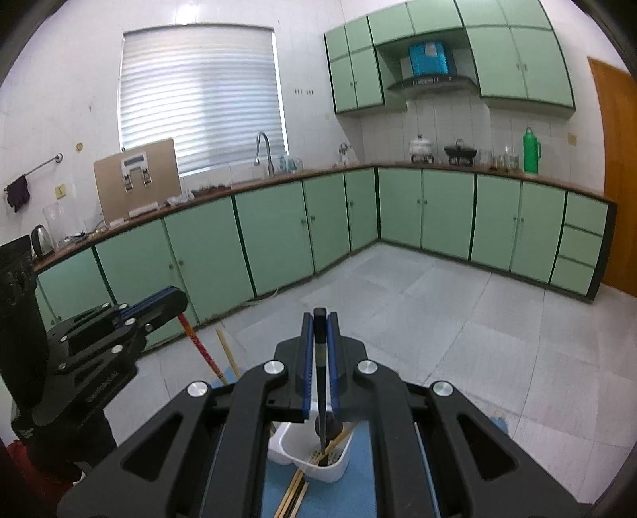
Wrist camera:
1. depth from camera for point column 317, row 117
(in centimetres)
219.2 centimetres
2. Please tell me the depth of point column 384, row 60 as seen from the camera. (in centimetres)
171.9 centimetres
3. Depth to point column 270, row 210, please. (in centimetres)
151.3 centimetres
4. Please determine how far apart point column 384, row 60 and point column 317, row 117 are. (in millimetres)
947 millimetres
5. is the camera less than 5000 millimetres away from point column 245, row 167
yep
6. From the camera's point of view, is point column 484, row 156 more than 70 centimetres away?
yep
